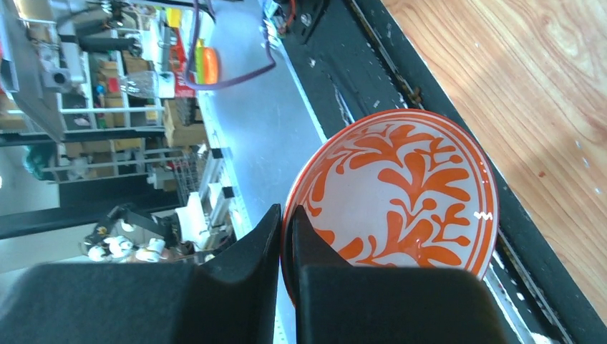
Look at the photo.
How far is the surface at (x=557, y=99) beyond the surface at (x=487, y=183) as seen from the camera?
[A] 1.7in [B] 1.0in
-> [B] 1.0in
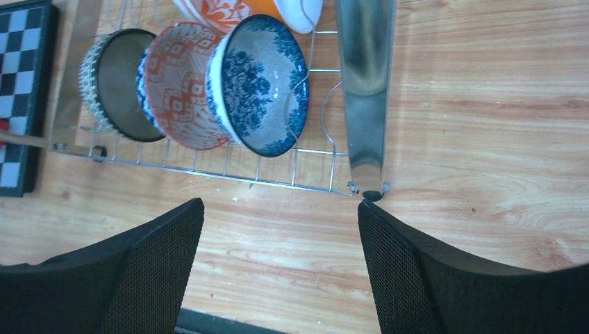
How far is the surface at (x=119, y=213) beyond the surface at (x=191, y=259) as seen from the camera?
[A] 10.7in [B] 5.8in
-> [A] 10.7in
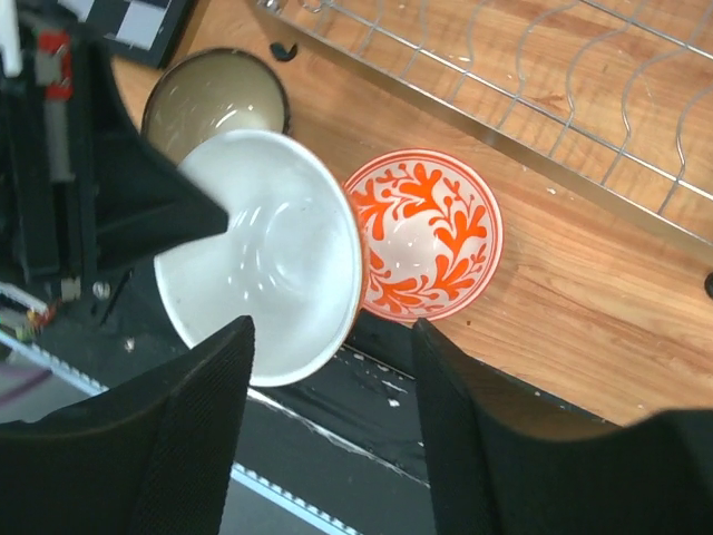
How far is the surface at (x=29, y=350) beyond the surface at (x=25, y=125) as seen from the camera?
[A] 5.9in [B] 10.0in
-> [B] 10.0in
